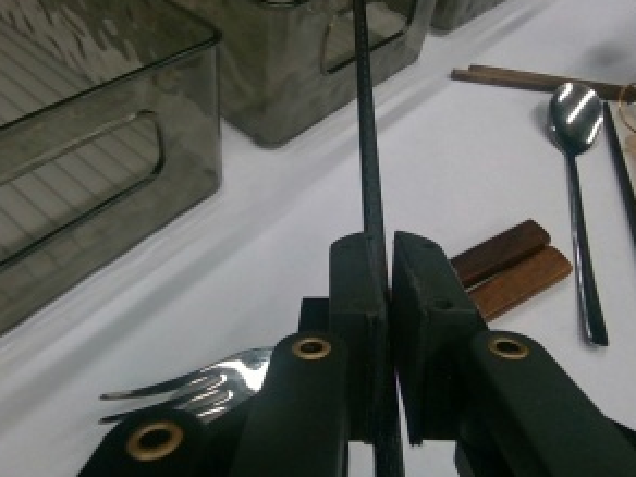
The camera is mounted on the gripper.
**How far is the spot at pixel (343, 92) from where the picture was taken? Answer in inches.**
10.6

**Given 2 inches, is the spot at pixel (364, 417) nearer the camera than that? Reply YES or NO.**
NO

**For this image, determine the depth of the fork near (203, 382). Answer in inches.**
6.6

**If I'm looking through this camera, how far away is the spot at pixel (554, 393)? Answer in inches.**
2.3

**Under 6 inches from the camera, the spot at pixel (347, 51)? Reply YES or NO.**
NO

